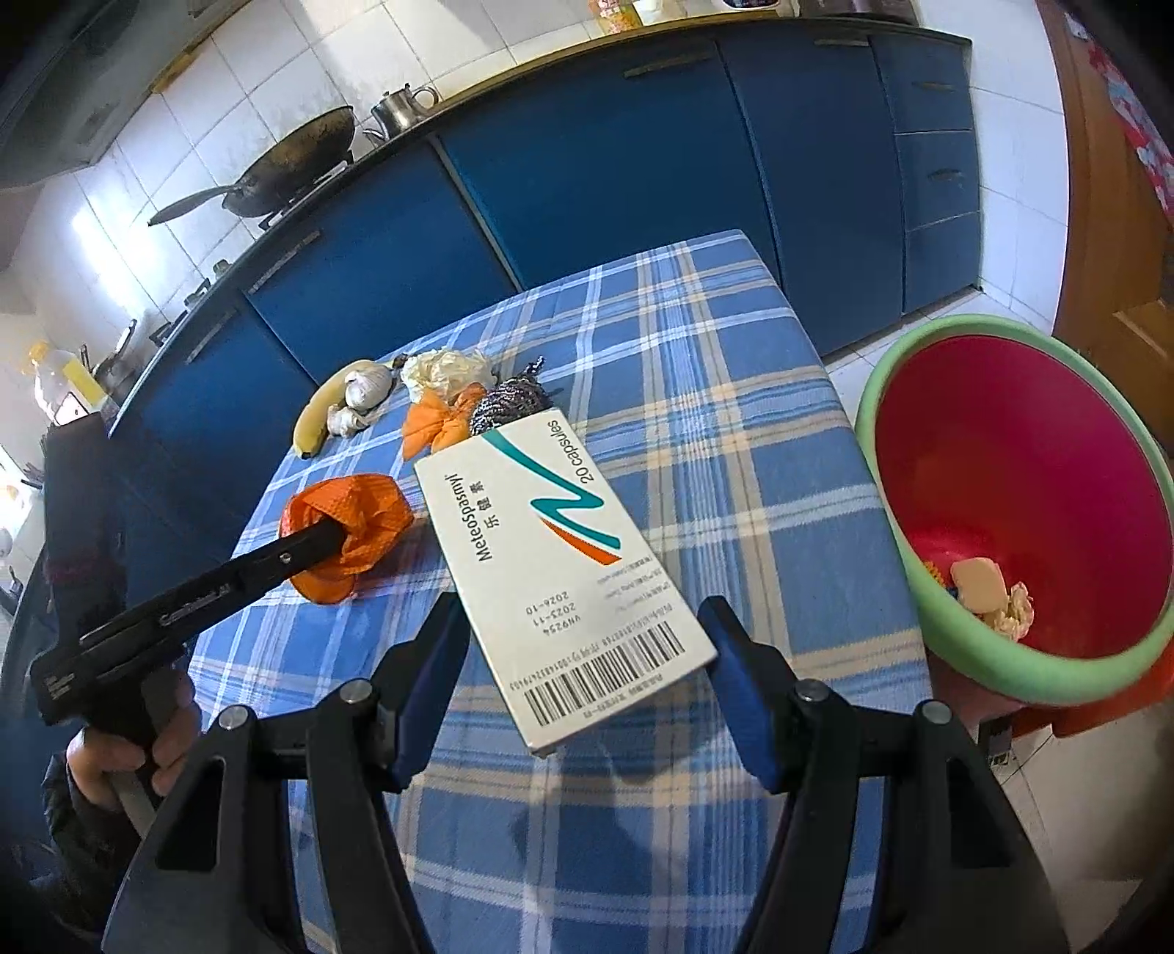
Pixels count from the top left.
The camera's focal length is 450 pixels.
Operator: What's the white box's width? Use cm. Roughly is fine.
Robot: Roughly 5 cm.
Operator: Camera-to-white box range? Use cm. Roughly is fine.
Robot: 10 cm from the camera.
